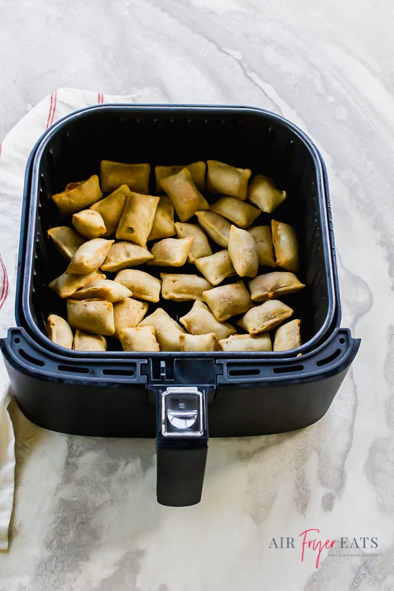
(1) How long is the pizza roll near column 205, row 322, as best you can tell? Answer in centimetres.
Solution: 3.9 cm
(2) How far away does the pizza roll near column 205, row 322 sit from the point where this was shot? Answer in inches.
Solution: 33.3 in
